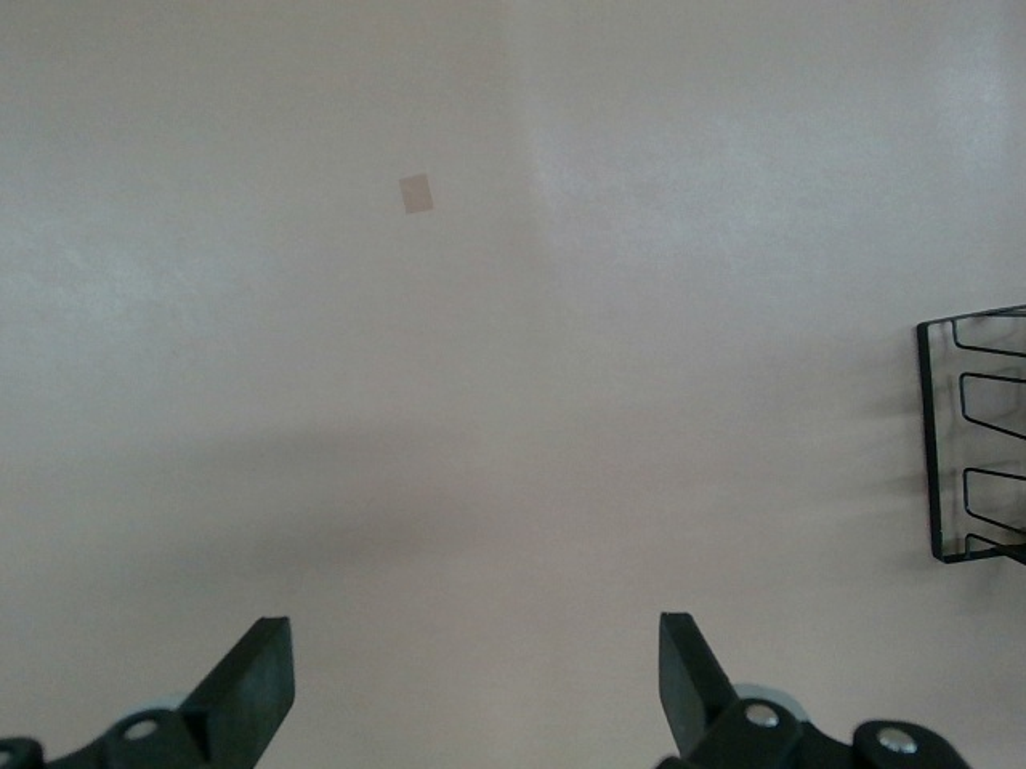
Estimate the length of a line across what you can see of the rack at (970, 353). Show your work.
Actual size ≈ 23.0 cm
Edge pixels: (971, 313), (971, 559)
Size in pixels = 559 - 313 = 246 px
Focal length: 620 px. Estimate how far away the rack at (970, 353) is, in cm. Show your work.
Distance from the camera = focal length * actual size / size in pixels = 620 * 23.0 / 246 = 58.0 cm
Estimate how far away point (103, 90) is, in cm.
50.9
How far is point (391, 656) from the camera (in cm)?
57.9
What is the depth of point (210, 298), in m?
0.533
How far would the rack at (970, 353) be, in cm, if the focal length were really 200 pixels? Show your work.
Distance from the camera = focal length * actual size / size in pixels = 200 * 23.0 / 246 = 18.7 cm
